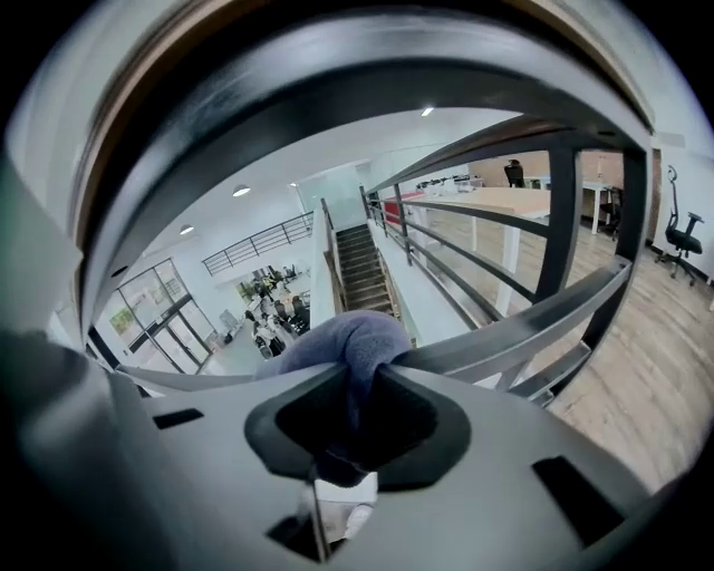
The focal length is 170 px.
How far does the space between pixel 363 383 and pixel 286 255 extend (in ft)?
23.55

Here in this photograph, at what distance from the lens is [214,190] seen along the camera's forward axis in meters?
4.78

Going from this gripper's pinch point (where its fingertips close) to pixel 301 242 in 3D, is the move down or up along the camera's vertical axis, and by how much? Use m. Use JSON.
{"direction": "up", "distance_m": 1.528}

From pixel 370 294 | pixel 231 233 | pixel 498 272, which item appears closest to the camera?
pixel 498 272

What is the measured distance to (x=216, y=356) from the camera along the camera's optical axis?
18.870 feet

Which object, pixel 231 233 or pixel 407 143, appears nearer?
pixel 407 143

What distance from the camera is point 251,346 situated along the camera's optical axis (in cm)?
594.5

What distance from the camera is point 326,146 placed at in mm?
4775

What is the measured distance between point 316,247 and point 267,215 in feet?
11.96

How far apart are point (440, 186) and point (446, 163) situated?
3.452 feet

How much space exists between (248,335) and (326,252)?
226.60 inches

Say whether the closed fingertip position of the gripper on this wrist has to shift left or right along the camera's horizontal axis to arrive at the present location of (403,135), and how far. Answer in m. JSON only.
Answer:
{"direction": "right", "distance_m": 1.554}

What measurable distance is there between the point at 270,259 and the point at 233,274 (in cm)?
222.6

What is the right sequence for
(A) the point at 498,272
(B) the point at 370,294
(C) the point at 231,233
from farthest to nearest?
1. (C) the point at 231,233
2. (B) the point at 370,294
3. (A) the point at 498,272

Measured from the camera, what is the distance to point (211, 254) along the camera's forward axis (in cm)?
639.6

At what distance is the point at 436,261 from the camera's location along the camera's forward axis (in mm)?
1043

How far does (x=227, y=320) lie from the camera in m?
7.16

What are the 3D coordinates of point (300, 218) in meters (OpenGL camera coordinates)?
(-2.193, 2.373, -6.060)

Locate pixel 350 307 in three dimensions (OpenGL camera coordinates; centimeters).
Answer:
(-19.6, -77.2, -466.8)

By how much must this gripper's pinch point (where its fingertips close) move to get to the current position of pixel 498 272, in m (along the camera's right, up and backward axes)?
(0.480, 0.077, -0.365)

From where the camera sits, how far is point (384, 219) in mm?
2926

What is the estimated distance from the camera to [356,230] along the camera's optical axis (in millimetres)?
5954

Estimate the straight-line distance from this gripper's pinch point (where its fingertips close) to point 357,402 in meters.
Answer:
0.04

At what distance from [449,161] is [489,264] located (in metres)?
0.43

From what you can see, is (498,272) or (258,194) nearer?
(498,272)

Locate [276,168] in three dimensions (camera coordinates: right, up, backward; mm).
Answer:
(-2894, 3931, -4988)

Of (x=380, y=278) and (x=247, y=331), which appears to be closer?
(x=380, y=278)
